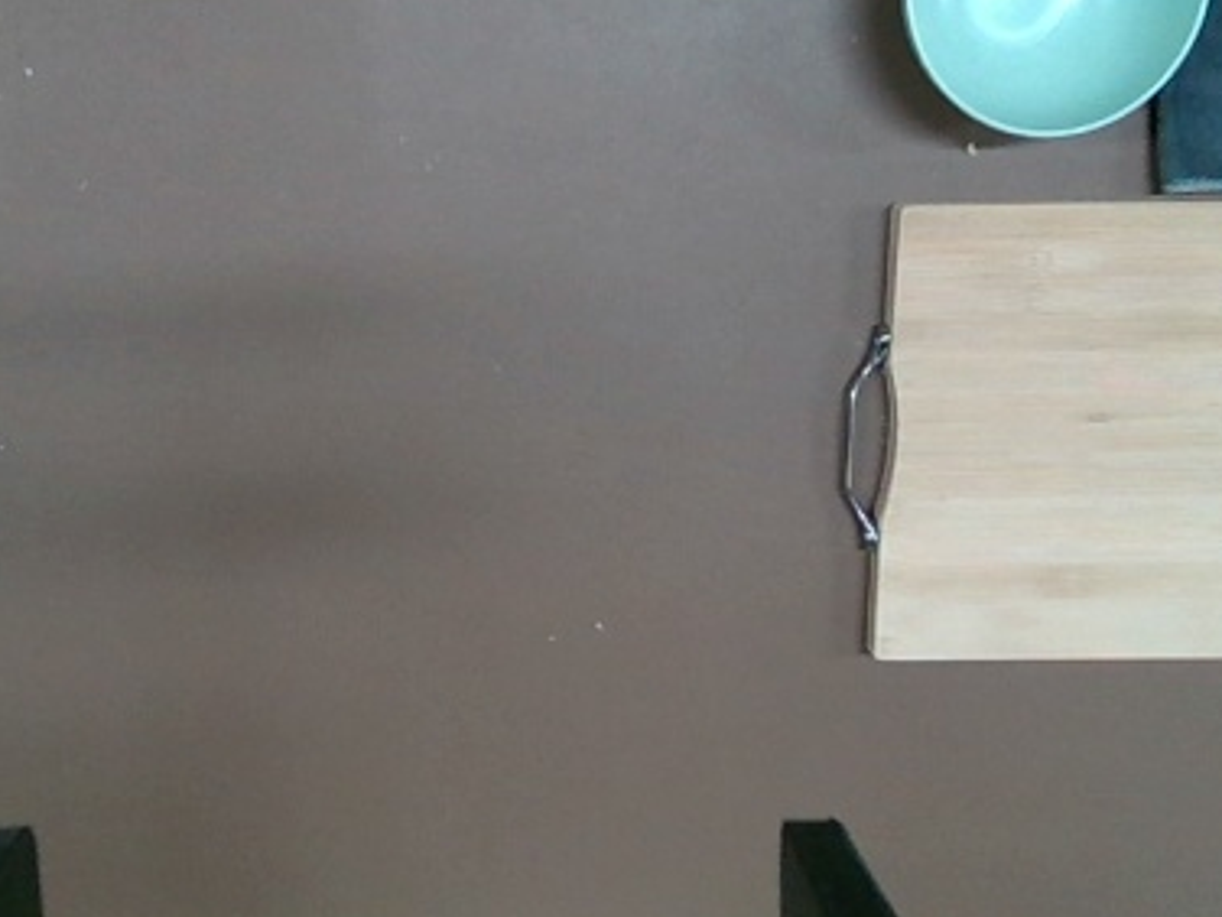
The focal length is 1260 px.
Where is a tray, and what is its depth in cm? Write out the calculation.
Location: (1122, 453)
Edge pixels: (1196, 203), (1196, 655)
Apparent size = 655 - 203 = 452 px
True size ≈ 23.6 cm
Depth = focal length * true size / apparent size = 1260 * 23.6 / 452 = 65.8 cm
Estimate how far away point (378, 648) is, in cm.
66.5
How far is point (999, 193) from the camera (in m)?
0.61
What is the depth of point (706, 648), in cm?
66.3
